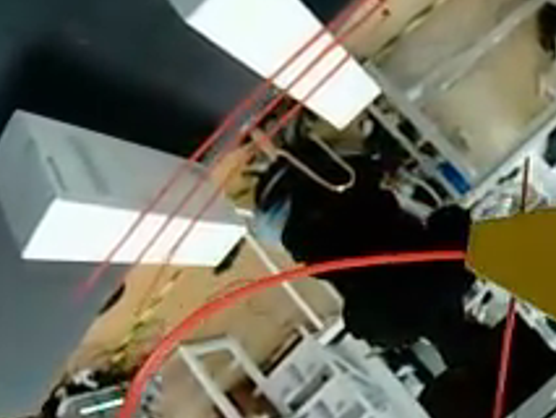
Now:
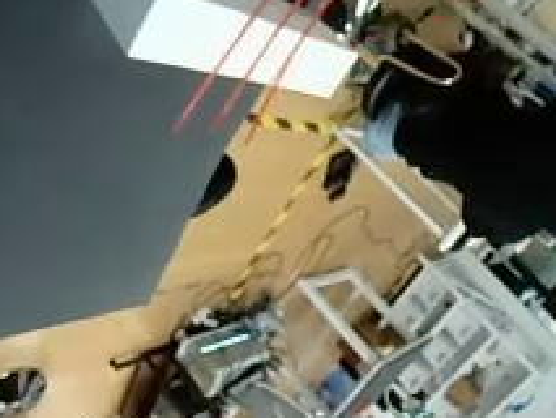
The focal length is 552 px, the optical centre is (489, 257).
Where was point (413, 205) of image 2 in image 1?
[295, 294]
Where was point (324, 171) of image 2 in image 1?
hidden
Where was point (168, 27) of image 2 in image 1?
[60, 234]
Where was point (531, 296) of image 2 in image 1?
[408, 372]
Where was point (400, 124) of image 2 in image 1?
[289, 223]
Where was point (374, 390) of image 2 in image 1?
out of view
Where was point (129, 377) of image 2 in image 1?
out of view
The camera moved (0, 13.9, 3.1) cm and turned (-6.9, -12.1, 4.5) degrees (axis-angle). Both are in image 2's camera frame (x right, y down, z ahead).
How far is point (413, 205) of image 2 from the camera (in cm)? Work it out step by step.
In image 1: (295, 294)
Lens distortion: too large to triangulate
Depth by eye ≈ 209.7 cm
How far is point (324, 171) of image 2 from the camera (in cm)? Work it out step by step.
In image 1: hidden, so can't triangulate
Depth by eye ≈ 251.8 cm
